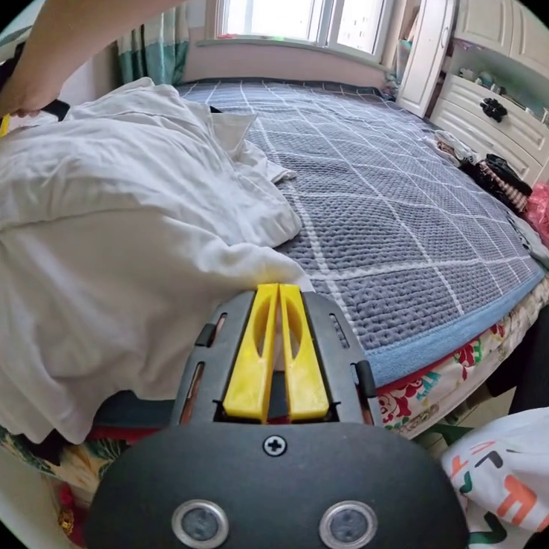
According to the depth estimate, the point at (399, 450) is 0.039m from the camera.
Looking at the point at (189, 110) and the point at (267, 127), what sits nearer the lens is the point at (189, 110).
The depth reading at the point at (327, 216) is 0.290m.
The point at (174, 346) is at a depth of 0.130m.
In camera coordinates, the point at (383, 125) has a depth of 0.848m.
